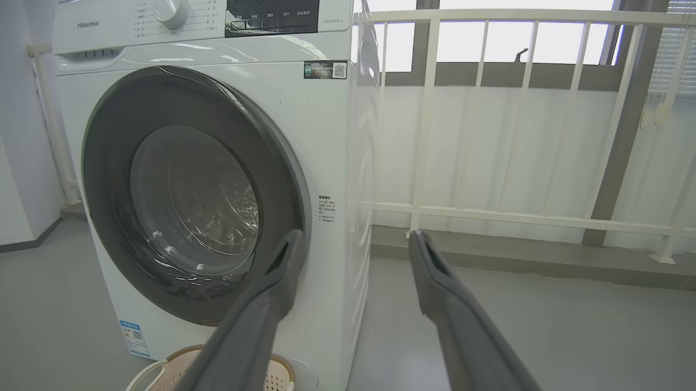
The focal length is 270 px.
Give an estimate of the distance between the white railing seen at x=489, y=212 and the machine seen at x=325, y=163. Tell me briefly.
Best guess: 103.5 cm.
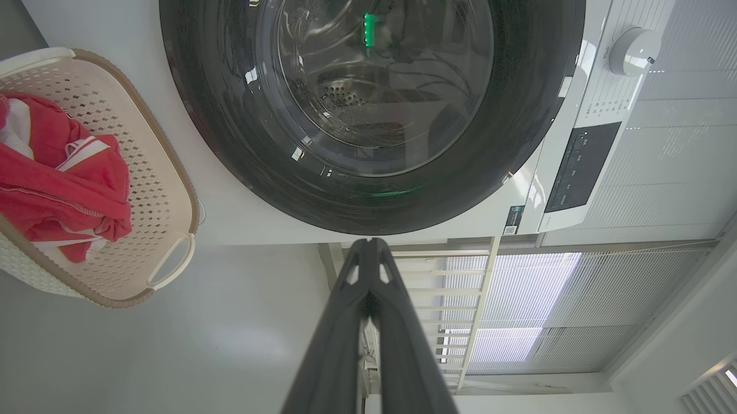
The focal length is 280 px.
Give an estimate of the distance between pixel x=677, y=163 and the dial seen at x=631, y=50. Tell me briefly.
Best guess: 166.5 cm.
